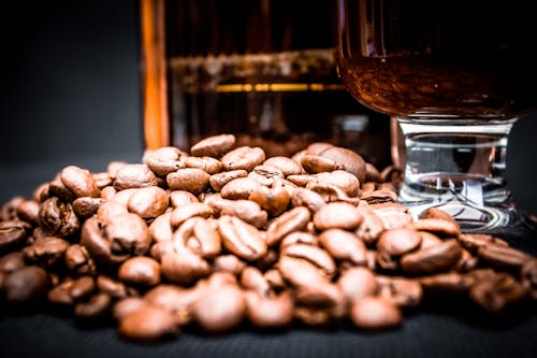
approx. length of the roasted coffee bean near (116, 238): 1.3cm
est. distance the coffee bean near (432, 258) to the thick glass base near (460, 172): 4.9cm
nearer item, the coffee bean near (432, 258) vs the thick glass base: the coffee bean
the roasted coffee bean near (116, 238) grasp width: 0.9cm
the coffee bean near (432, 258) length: 1.1cm
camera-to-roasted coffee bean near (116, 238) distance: 15.3cm
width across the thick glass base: 3.8cm
